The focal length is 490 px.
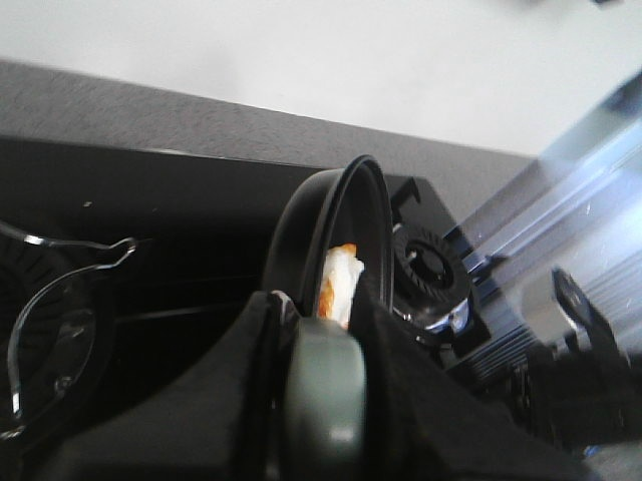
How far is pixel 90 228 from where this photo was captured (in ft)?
1.312

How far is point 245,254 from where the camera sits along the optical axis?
470mm

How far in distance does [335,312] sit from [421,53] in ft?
1.799

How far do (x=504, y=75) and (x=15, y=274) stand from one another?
2.286 ft

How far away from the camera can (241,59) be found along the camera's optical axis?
56.5 cm

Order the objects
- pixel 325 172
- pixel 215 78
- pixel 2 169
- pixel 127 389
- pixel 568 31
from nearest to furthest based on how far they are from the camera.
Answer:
1. pixel 325 172
2. pixel 127 389
3. pixel 2 169
4. pixel 215 78
5. pixel 568 31

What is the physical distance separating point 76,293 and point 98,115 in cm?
21.8

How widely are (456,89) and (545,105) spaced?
0.741 feet

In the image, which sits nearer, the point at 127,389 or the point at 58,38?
the point at 127,389

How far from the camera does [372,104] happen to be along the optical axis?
0.715 m

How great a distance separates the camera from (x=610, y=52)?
80.2 cm

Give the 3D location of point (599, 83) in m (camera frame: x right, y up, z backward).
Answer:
(0.488, 0.237, -0.872)

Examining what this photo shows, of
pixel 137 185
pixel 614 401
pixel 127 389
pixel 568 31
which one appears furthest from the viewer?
pixel 568 31

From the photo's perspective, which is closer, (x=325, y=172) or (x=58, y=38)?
(x=325, y=172)

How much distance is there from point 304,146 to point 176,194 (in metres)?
0.222

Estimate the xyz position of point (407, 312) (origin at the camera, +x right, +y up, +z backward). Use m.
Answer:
(0.092, -0.100, -0.524)

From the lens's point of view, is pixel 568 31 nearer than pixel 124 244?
No

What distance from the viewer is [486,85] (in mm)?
767

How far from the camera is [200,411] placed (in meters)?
0.068

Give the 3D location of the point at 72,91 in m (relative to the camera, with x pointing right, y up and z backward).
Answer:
(-0.244, 0.124, -0.485)

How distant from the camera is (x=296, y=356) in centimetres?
9.4

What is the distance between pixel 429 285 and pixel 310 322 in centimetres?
45.7

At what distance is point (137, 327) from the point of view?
36.7 cm
